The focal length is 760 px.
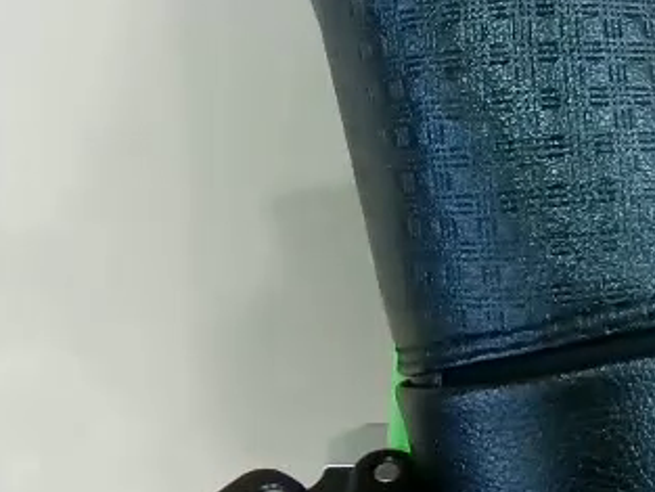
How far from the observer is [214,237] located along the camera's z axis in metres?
0.18

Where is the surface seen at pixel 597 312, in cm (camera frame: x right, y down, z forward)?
(3.0, 0.8, 8.2)

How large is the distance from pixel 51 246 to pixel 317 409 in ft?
0.27

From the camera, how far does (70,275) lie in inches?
7.49

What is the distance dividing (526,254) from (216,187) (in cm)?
10.0

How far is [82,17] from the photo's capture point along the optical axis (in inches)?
5.99

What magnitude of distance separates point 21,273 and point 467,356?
0.464 ft

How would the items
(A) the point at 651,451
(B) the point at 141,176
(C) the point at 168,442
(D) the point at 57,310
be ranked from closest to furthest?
(A) the point at 651,451 < (B) the point at 141,176 < (D) the point at 57,310 < (C) the point at 168,442

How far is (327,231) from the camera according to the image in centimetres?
17.6

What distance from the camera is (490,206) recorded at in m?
0.09

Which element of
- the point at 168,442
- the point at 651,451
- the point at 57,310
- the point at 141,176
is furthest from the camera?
the point at 168,442

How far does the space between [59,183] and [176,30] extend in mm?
50

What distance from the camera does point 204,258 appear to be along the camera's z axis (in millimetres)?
183

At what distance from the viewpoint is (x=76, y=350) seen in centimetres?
20.5

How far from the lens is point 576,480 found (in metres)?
0.08

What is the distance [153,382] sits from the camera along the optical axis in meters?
0.21

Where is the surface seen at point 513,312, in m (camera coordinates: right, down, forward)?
(0.021, 0.008, 0.086)

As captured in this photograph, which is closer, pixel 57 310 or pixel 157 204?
pixel 157 204

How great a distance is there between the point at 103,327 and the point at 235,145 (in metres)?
0.07

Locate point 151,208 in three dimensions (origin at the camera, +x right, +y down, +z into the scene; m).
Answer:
(-0.042, -0.008, 0.177)

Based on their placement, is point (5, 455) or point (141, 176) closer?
point (141, 176)

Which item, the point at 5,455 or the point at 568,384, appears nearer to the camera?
the point at 568,384
